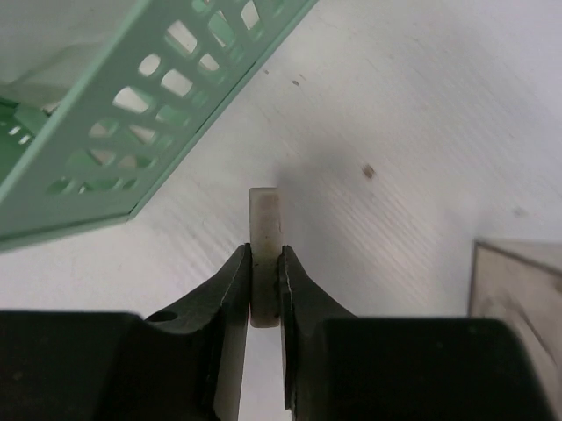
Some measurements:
How far does the small white block at [265, 219] sit from the green file rack at [131, 114] (cm)?

5.9 cm

Depth of the small white block at [265, 219] minus depth of the green file rack at [131, 114] (cm)?

2.5 cm

distance from the spot at pixel [194, 183] to the spot at pixel [99, 308] (cm)?

8.9 cm

Check whether the distance from the camera to the spot at pixel [272, 124] exceeds 20 cm. Return a boolean.

false

Relative to the camera, is the spot at pixel [231, 197] nearer than the spot at pixel [34, 190]? Return a boolean.

false

